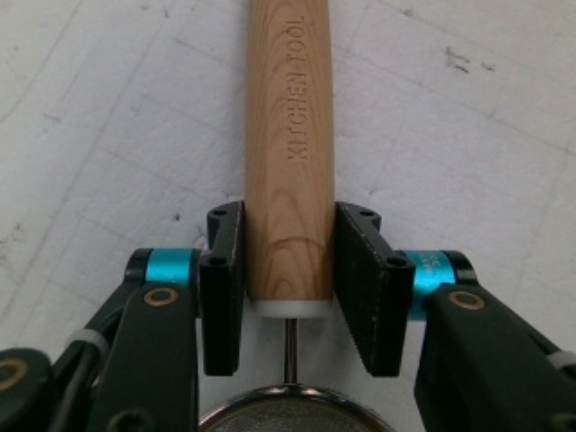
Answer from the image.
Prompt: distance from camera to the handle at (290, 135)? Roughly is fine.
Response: Roughly 9 cm.

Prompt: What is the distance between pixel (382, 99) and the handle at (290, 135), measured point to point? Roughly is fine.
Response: Roughly 5 cm.

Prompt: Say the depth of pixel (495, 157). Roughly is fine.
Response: Roughly 12 cm.

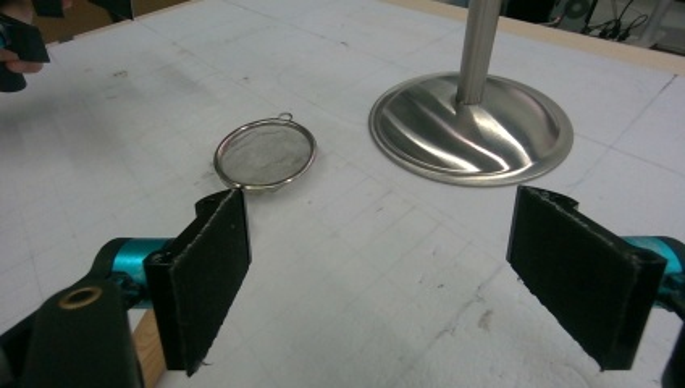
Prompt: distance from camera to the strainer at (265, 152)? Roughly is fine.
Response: Roughly 27 cm.

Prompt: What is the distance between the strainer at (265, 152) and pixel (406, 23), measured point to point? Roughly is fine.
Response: Roughly 27 cm.

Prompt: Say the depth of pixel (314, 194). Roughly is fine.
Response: Roughly 23 cm.

